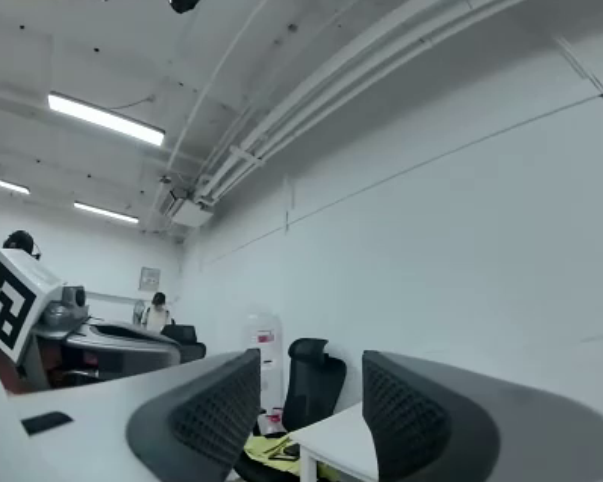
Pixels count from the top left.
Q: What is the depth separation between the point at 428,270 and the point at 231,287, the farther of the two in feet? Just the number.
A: 5.8
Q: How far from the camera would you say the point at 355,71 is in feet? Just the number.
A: 4.3
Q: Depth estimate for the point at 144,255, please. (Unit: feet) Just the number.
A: 16.0
